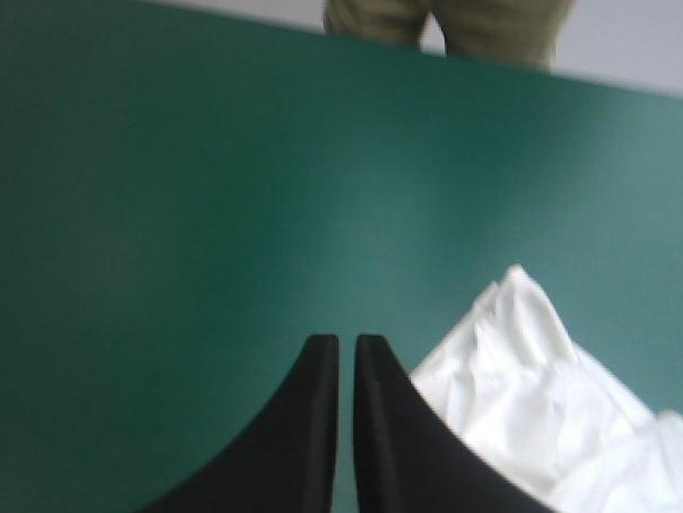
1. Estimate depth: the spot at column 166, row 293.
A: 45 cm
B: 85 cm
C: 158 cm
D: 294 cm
A
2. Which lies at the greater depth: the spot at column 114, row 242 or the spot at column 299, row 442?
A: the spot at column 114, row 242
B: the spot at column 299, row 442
A
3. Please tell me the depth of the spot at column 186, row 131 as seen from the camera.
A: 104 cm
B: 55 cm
B
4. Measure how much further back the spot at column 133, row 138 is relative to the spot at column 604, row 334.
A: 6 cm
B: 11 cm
B
